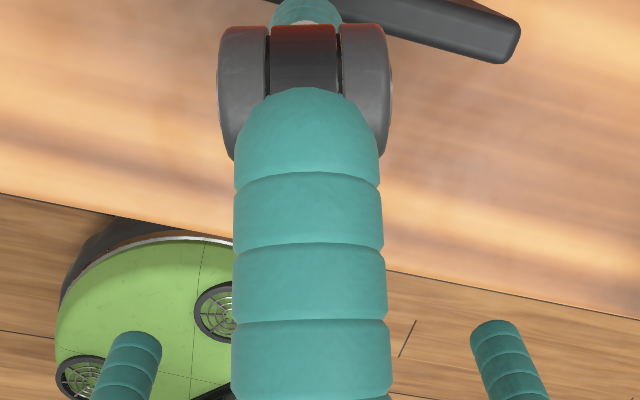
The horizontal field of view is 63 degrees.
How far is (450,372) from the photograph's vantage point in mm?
1369

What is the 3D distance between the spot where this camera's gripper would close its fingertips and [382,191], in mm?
86

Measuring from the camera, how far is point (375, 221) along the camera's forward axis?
45mm

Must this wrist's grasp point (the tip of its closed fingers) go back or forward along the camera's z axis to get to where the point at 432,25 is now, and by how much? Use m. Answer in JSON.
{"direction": "back", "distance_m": 0.023}

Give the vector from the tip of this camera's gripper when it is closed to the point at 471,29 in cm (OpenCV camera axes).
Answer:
(3.4, -5.1, -2.2)

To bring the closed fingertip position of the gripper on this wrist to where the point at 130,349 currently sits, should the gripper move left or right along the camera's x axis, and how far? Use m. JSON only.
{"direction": "left", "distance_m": 0.048}

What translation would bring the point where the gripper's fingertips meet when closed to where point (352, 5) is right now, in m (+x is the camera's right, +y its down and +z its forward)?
(0.008, -0.055, -0.025)

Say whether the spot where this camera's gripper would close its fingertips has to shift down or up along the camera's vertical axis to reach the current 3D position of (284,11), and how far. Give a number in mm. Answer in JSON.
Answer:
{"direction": "up", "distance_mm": 46}

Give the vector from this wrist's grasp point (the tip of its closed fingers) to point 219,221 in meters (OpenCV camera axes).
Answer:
(-0.040, -0.006, 0.084)

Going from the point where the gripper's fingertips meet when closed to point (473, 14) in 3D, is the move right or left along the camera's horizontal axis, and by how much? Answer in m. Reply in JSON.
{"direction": "right", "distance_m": 0.034}

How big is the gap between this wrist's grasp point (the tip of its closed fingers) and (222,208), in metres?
0.090

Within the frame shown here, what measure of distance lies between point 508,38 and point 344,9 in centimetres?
3.6

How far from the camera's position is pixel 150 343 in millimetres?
141

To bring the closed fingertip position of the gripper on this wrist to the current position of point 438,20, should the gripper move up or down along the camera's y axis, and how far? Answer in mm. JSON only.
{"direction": "up", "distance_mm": 53}

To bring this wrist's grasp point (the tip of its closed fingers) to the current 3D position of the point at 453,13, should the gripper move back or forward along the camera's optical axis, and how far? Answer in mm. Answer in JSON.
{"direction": "back", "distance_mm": 23}

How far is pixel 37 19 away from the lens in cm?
17.3

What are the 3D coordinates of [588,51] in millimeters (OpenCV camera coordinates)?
(96, -53, 185)

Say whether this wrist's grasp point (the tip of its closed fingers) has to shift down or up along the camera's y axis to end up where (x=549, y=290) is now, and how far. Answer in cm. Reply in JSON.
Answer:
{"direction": "down", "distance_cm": 2.7}
